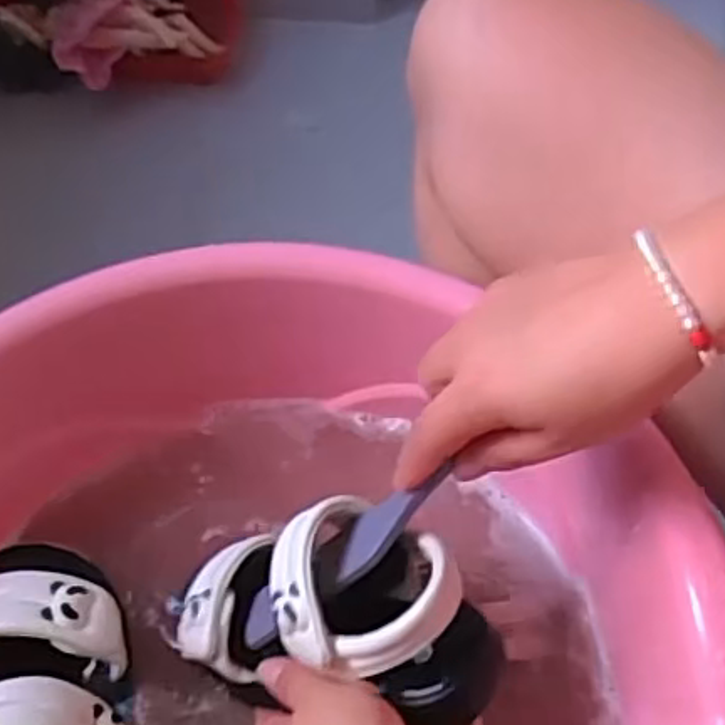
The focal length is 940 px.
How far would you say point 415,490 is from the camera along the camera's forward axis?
1.441 ft

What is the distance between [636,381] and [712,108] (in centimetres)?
20.5

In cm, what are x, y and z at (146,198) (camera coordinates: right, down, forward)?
(-28.5, -21.4, 130.1)

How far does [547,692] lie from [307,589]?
173 mm

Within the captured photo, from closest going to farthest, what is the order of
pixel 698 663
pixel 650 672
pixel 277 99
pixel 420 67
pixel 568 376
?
pixel 568 376 < pixel 698 663 < pixel 650 672 < pixel 420 67 < pixel 277 99

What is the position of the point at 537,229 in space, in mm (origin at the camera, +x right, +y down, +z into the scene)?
(90, -67, 490)

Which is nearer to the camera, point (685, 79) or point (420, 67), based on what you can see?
point (685, 79)

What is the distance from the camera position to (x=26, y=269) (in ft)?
4.228

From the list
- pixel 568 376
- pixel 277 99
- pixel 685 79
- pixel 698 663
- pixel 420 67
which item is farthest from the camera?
pixel 277 99

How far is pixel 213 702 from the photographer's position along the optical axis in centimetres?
52.1

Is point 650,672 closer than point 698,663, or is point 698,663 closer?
point 698,663

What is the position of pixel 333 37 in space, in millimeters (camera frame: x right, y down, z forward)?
(-37, -431, 1324)

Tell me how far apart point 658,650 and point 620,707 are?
6.4cm

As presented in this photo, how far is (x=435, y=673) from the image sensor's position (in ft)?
1.445

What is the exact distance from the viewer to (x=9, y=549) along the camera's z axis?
0.556m

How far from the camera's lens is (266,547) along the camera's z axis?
0.525 metres

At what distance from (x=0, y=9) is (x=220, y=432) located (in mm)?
900

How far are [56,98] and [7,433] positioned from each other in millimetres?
867

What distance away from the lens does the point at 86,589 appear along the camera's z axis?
51.3cm

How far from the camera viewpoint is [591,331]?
35.3 cm

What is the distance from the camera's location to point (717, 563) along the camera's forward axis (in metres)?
0.418

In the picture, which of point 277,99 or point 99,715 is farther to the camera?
point 277,99

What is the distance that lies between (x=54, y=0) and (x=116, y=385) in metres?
0.886
